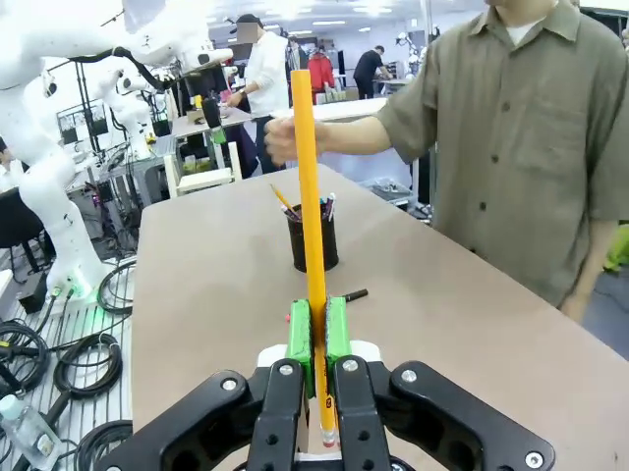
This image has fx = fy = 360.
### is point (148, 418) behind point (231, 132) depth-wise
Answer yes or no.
No.

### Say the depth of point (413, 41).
217.0 inches.

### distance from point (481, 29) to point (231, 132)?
117.7 inches.

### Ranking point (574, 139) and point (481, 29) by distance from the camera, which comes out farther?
Point (481, 29).

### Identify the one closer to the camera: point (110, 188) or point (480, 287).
Point (480, 287).

